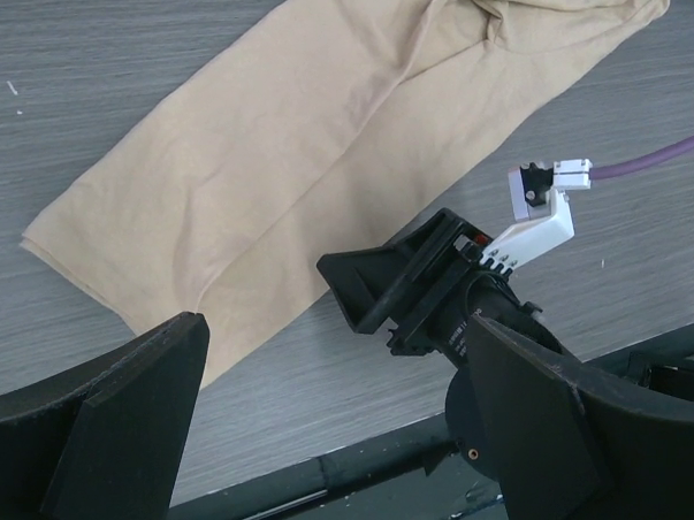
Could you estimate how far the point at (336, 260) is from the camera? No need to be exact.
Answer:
0.33 m.
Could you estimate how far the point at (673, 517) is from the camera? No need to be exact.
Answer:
0.06 m.
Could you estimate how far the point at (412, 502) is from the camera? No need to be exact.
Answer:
0.41 m.
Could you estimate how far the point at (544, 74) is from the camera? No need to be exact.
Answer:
0.45 m.
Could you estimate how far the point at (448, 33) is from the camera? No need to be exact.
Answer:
0.43 m.
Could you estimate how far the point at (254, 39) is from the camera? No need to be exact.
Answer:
0.37 m.
